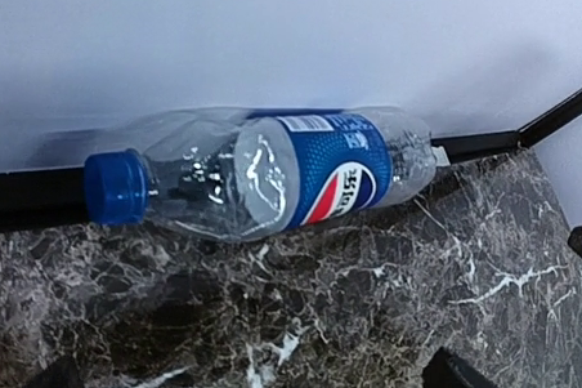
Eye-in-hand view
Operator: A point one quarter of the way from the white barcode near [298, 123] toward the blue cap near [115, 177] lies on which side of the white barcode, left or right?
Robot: Left
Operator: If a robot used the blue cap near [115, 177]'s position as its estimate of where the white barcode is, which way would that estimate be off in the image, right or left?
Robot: Left
